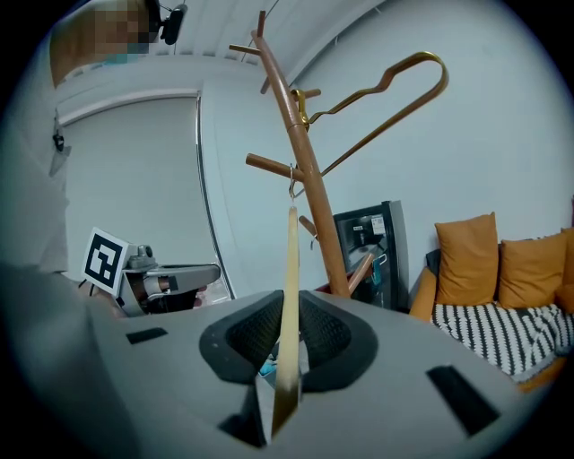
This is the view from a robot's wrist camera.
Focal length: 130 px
Compute the norm of the vector from the surface at (208, 277) to the surface at (326, 281).
A) 80.3 cm B) 50.3 cm C) 128.1 cm
=> C) 128.1 cm
Depth reading at the surface at (294, 269)?
A) 12.2 cm B) 6.9 cm C) 21.4 cm
=> A) 12.2 cm
What distance separates the surface at (221, 298) from the camera?
A) 95.5 cm B) 177.1 cm C) 27.8 cm D) 51.5 cm
=> A) 95.5 cm
Quick one: depth of the surface at (208, 277)?
A) 17.2 cm B) 31.2 cm
=> A) 17.2 cm
In this picture, how far from the camera is the surface at (166, 253)?
A) 76.7 cm B) 165.5 cm C) 357.0 cm
=> A) 76.7 cm
Could you tell me how far apart the surface at (173, 212) and the surface at (294, 269) really are?
A) 112.5 cm B) 245.6 cm C) 51.5 cm D) 536.3 cm
=> A) 112.5 cm
